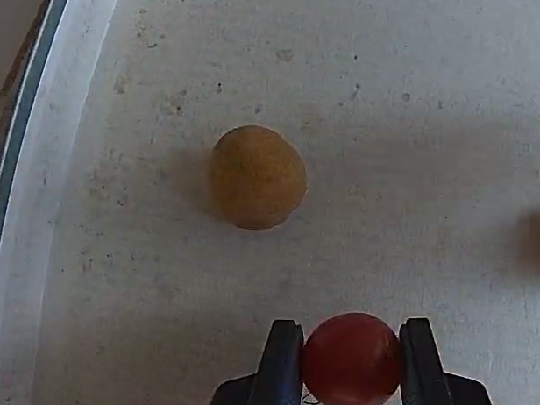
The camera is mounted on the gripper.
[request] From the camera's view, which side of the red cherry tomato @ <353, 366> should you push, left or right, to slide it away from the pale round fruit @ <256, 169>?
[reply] left
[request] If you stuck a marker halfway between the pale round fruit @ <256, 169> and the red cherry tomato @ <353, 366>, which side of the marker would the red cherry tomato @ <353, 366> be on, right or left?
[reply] right
